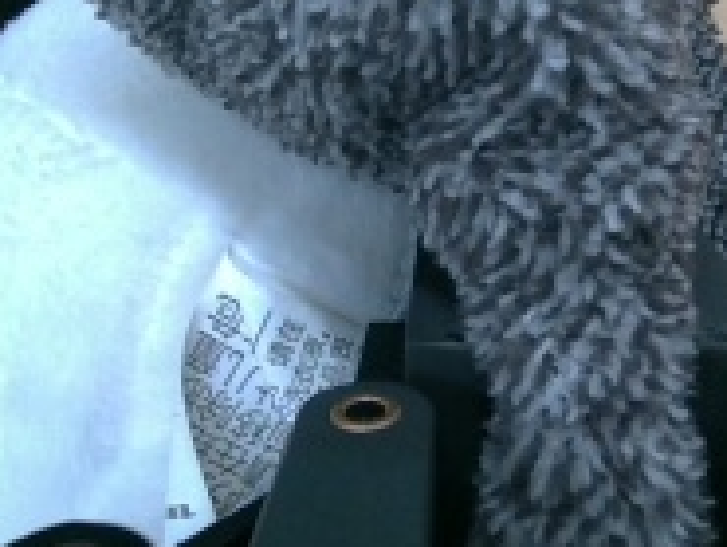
Measured from the camera, pixel 233,446 is 9.9 cm away.
Pixel 426,112 is at a depth of 8.3 cm.
Subtracting the depth of pixel 607,57 from that of pixel 49,131 gives 3.6 cm.
